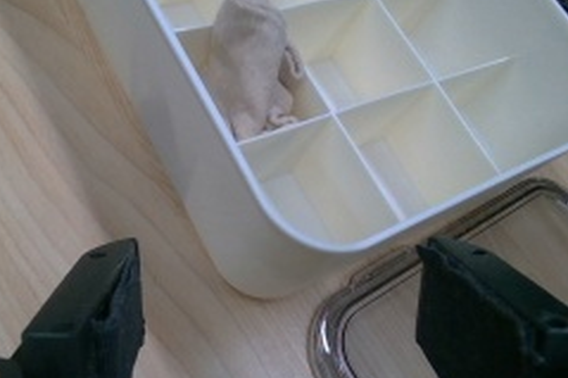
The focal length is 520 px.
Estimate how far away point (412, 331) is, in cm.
24.4
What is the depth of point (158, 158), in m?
0.24
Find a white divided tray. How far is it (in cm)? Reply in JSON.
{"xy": [459, 86], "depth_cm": 26.6}
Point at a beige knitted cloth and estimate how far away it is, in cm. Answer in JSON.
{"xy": [253, 72], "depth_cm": 20.7}
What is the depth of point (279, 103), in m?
0.22
